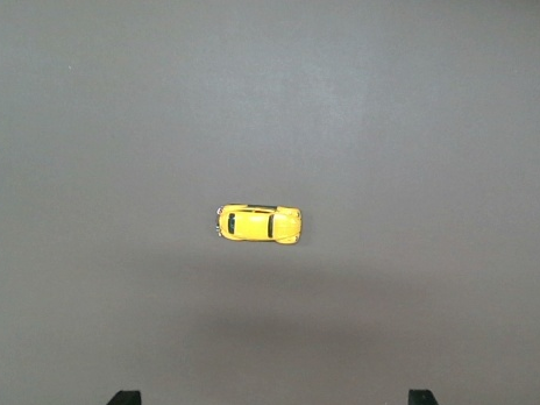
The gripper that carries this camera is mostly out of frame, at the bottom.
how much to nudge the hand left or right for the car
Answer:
left: 7.1 cm
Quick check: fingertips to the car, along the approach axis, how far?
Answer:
40.6 cm
